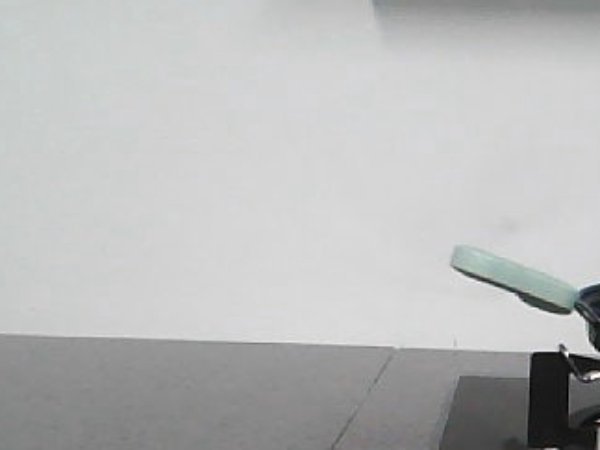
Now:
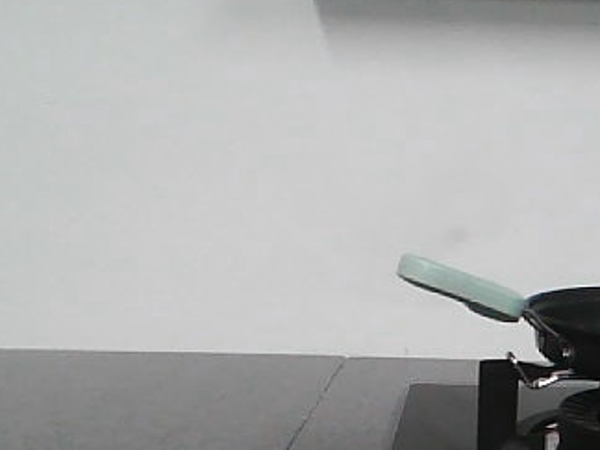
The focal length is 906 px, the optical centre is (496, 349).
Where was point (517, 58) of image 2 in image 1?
[571, 48]
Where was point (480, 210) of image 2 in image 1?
[531, 201]
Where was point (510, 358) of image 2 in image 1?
[561, 350]
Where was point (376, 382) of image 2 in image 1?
[426, 373]
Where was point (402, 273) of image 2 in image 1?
[455, 264]
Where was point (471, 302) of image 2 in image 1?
[523, 294]
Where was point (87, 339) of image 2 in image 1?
[146, 328]
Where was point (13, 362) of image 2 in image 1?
[75, 349]
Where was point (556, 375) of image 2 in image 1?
out of view
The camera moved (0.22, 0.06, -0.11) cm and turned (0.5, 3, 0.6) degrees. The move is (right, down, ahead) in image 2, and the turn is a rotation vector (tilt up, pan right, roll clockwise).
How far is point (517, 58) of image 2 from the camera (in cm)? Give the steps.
In image 1: (571, 48)
Lens distortion: small
Without the rotation = (571, 48) rotated by (-0.5, -3, -0.6) degrees = (520, 57)
Parallax in x = 520 - 517 = 3 px, too small to triangulate
Depth by eye ≈ 69.3 cm
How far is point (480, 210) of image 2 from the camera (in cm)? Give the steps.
In image 1: (531, 201)
Lens distortion: small
Without the rotation = (531, 201) rotated by (-0.5, -3, -0.6) degrees = (482, 209)
Parallax in x = 482 - 480 = 2 px, too small to triangulate
Depth by eye ≈ 72.5 cm
